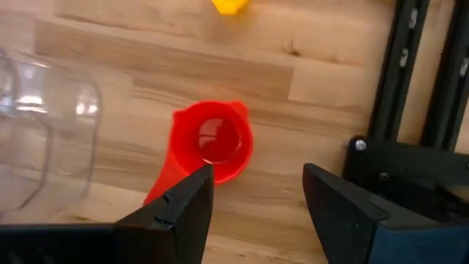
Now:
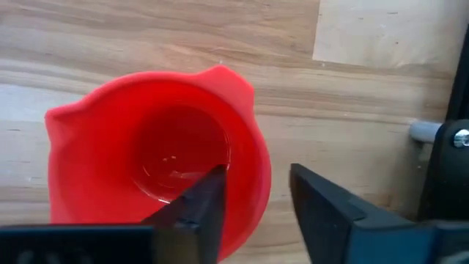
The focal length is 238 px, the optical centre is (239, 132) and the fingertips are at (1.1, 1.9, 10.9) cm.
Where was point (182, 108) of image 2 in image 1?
[221, 117]
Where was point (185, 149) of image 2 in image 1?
[219, 137]
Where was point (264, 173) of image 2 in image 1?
[249, 154]
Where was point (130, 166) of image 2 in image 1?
[196, 141]
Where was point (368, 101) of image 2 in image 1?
[319, 123]
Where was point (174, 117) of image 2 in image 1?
[216, 121]
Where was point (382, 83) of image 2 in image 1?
[328, 114]
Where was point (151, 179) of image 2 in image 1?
[203, 149]
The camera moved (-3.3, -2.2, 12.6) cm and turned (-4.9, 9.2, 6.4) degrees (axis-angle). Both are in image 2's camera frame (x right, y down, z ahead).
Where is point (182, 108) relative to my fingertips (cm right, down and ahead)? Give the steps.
Same point in image 1: (221, 117)
Lens distortion: small
Corrected for the turn = (221, 117) rotated by (4.9, -9.2, -6.4) degrees = (179, 100)
Disparity in y = 100 - 108 = -8 px, too small to triangulate
Depth by eye ≈ 11.9 cm
Right of the camera = (x - centre x) · depth / focal length = (182 - 239) · 11.9 / 238 = -2.9 cm
Down from the camera = (y - centre y) · depth / focal length = (108 - 132) · 11.9 / 238 = -1.2 cm
Offset = (right, down, depth) - fingertips = (-2.9, -1.2, 11.9) - (1.1, 1.9, 10.9) = (-4.0, -3.1, 1.0) cm
Would the fingertips close on that exact spot? no
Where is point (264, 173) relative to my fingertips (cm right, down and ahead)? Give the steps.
Same point in image 1: (249, 154)
Lens distortion: small
Corrected for the turn = (249, 154) rotated by (4.9, -9.2, -6.4) degrees = (212, 135)
Disparity in x = 212 - 264 = -52 px
Pixels from centre = 212 - 239 = -27 px
Depth = (focal length · move right - pixels from centre · move ahead) / disparity = (238 · (-3.3) - (-27) · 12.6) / (-52) = (-785.4 - (-340.2)) / (-52) = -445.2 / (-52) = 8.6 cm
Right of the camera = (x - centre x) · depth / focal length = (264 - 239) · 8.6 / 238 = 0.9 cm
Down from the camera = (y - centre y) · depth / focal length = (173 - 132) · 8.6 / 238 = 1.5 cm
Offset = (right, down, depth) - fingertips = (0.9, 1.5, 8.6) - (1.1, 1.9, 10.9) = (-0.2, -0.4, -2.3) cm
Would the fingertips close on that exact spot? maybe
